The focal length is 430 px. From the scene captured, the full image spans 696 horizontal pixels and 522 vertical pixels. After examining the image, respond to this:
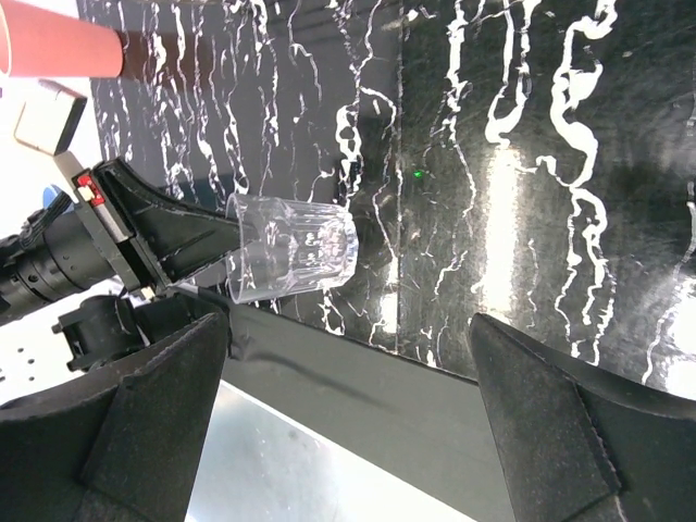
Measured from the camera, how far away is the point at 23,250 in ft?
0.966

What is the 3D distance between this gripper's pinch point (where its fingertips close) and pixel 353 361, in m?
0.255

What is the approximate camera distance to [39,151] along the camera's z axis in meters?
0.270

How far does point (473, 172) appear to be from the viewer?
11.15 inches

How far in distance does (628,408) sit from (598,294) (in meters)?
0.209

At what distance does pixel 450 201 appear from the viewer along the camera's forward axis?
0.299 metres

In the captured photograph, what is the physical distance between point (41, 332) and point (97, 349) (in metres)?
0.062

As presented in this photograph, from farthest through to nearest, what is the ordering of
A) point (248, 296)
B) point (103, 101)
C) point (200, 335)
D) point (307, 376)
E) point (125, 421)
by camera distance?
point (103, 101) > point (307, 376) > point (248, 296) > point (200, 335) > point (125, 421)

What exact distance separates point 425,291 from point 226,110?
28.8cm

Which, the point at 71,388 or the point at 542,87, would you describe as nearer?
the point at 71,388

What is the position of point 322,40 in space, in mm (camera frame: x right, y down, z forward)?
(-24, -182, 343)

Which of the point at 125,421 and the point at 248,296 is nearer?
the point at 125,421

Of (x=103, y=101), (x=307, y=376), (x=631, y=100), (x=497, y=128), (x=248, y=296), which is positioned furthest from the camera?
(x=103, y=101)

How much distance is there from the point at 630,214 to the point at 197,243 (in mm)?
288

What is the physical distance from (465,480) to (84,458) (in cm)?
33.0

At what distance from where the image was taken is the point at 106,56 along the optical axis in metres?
0.558

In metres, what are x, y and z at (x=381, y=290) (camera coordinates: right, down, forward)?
(0.024, 0.021, 0.358)

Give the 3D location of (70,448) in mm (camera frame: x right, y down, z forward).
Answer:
(-45, 29, 67)

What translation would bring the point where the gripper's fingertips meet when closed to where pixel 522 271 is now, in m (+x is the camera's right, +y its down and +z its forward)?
(0.112, -0.016, 0.126)

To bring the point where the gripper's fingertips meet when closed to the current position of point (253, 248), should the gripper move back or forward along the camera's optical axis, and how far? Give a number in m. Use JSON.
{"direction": "forward", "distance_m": 0.140}

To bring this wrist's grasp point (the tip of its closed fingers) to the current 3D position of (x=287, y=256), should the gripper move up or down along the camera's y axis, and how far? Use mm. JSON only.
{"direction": "up", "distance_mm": 26}

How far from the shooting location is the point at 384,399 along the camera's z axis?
37.9 centimetres

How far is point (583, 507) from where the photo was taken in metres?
0.077

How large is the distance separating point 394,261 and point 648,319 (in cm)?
17.4

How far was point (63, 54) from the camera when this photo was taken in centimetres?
52.0

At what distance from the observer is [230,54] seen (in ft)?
1.384

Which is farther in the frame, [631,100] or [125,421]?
[631,100]
